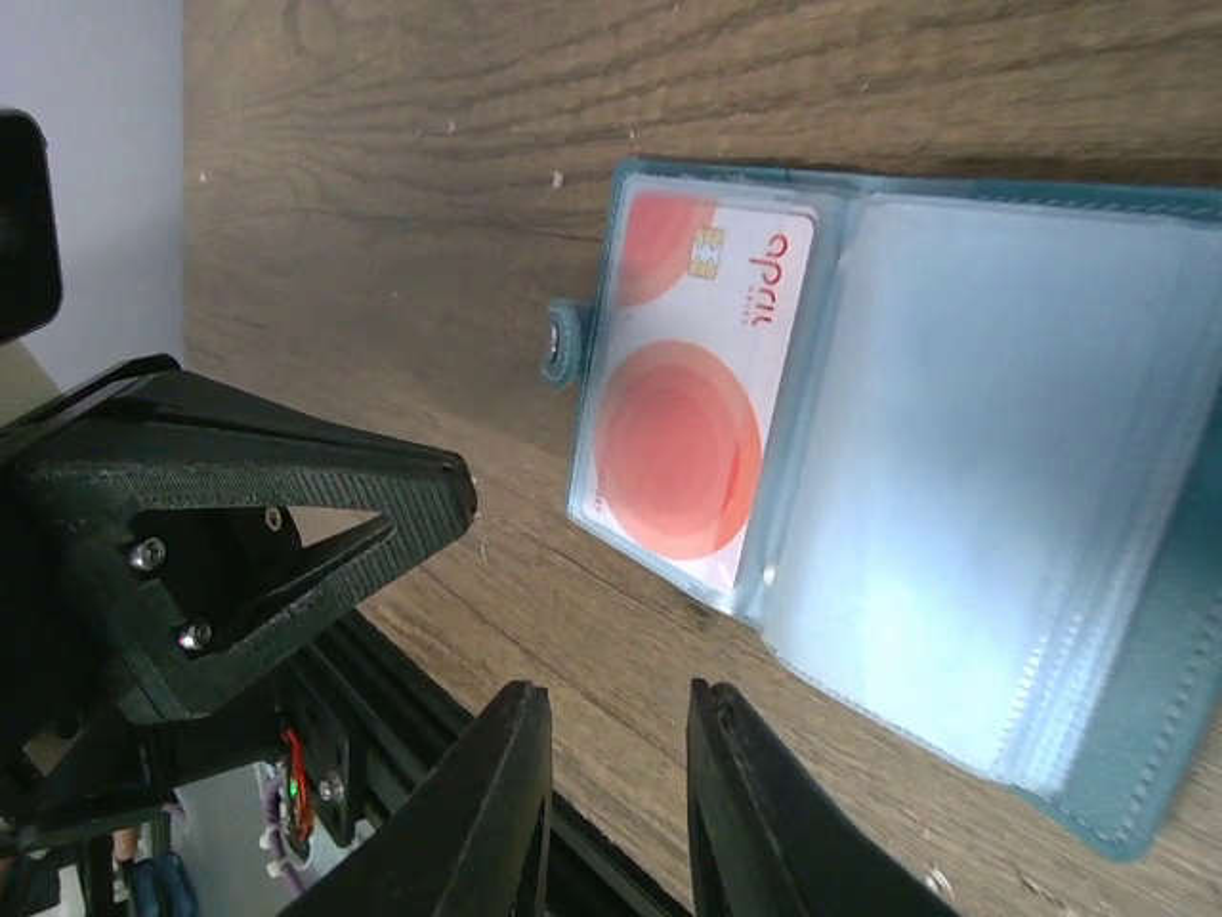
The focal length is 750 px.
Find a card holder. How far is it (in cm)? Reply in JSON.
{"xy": [940, 472], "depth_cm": 13.3}
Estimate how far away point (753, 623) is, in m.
0.176
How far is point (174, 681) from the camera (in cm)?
15.8
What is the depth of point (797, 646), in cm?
15.5
